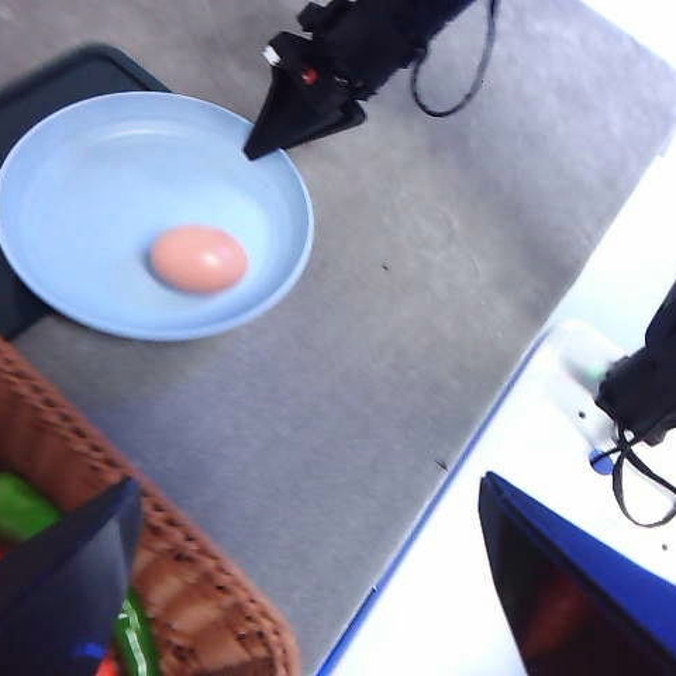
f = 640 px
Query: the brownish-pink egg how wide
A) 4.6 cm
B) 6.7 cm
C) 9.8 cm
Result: B)
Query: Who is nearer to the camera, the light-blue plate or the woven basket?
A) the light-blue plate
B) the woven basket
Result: B)
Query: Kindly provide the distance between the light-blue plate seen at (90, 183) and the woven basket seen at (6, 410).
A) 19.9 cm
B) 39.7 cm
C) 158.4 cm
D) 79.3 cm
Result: A)
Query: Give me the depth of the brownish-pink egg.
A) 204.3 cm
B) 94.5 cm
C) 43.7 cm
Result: C)
